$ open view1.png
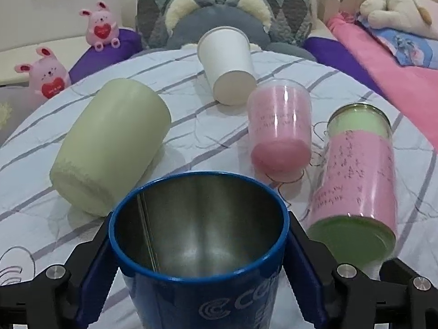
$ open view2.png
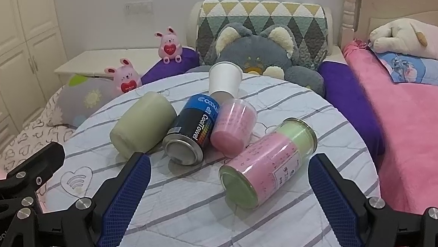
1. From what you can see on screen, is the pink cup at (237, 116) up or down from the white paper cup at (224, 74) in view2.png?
down
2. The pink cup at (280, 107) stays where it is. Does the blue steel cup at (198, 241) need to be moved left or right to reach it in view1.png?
right
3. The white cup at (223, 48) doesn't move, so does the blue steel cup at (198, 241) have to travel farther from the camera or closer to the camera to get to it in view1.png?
farther
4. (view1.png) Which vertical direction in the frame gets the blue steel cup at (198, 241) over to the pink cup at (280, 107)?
up
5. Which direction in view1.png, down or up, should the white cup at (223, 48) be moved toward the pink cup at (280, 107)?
down
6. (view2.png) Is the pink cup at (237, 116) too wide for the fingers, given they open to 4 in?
no
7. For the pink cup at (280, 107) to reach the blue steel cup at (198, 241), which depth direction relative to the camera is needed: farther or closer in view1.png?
closer
